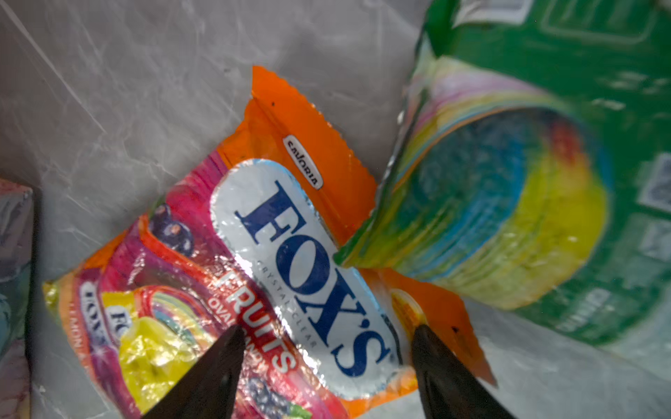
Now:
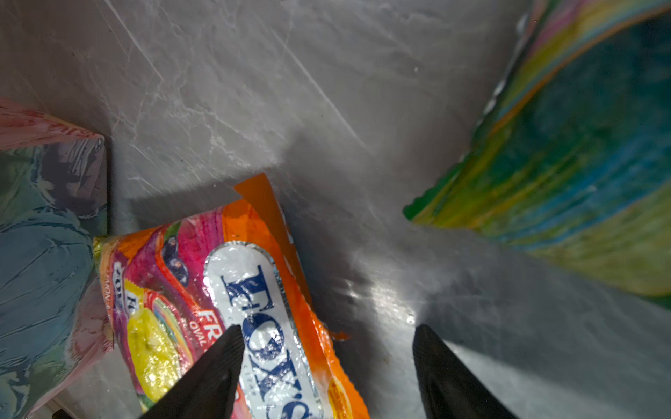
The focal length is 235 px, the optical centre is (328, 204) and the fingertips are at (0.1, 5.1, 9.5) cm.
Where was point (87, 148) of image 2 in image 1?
[11, 203]
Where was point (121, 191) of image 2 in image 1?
[50, 245]
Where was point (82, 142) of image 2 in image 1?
[4, 197]
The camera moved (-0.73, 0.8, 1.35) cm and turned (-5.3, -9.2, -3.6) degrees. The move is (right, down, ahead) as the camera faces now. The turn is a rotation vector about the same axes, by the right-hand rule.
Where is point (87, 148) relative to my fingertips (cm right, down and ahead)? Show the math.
Match in image 1: (11, 203)
Lens distortion: small, but non-square pixels can throw off triangulation
Depth ≈ 15.4 cm
Right of the camera ≈ -15.8 cm
Down from the camera ≈ -3.4 cm
Offset = (right, down, depth) - fingertips = (-15.8, -3.4, 15.4) - (0.1, 5.1, 9.5) = (-15.9, -8.5, 5.9) cm
Would the fingertips close on that exact spot? no
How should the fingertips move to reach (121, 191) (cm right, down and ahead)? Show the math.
Match in image 1: (50, 245)
Lens distortion: small, but non-square pixels can throw off triangulation
Depth ≈ 17.9 cm
Right of the camera = (x - centre x) · depth / focal length = (121 - 328) · 17.9 / 235 = -15.8 cm
Down from the camera = (y - centre y) · depth / focal length = (191 - 204) · 17.9 / 235 = -1.0 cm
Offset = (right, down, depth) - fingertips = (-15.8, -1.0, 17.9) - (0.1, 5.1, 9.5) = (-15.9, -6.1, 8.4) cm
Would the fingertips close on that exact spot? no
